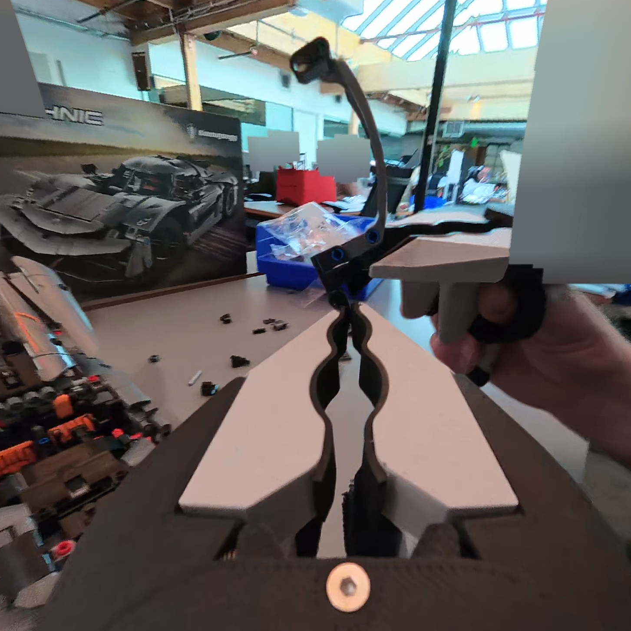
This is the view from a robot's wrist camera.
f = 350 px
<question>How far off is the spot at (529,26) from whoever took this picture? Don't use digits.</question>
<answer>Four thousand seven hundred twenty-seven millimetres</answer>
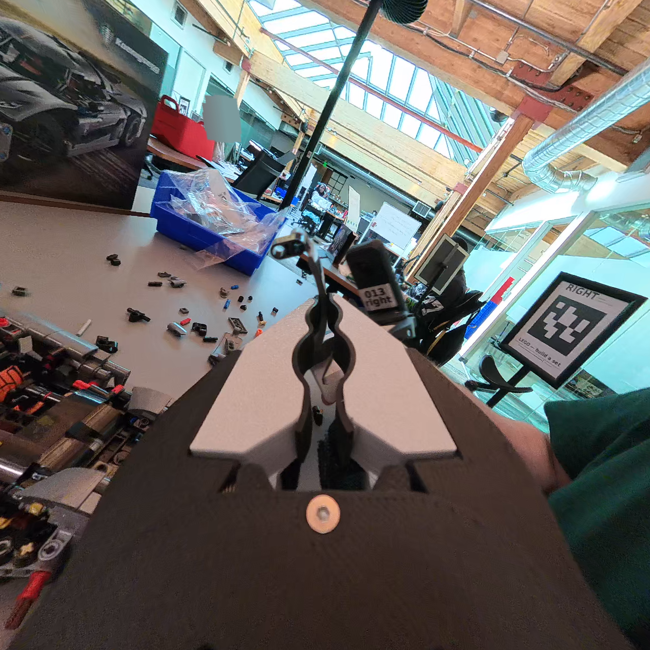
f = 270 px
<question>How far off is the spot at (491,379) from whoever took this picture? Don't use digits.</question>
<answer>Five hundred sixty-one millimetres</answer>
